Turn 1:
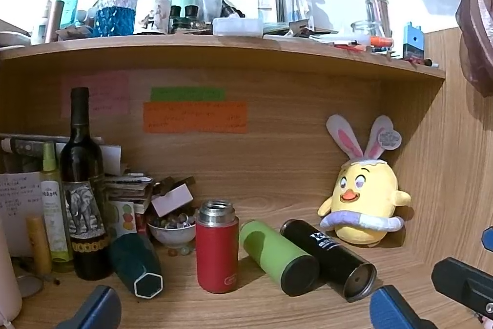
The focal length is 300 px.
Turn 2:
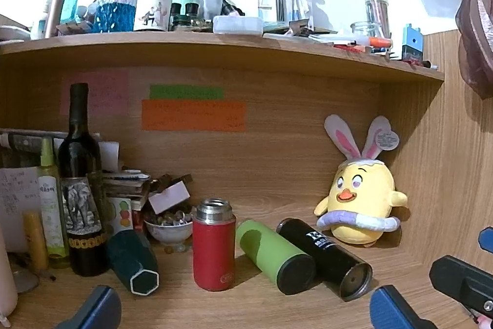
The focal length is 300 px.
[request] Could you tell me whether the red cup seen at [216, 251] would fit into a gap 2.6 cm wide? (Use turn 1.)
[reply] no
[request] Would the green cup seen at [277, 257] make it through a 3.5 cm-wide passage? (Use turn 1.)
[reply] no
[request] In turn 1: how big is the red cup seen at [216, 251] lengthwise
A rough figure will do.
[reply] It measures roughly 14 cm.
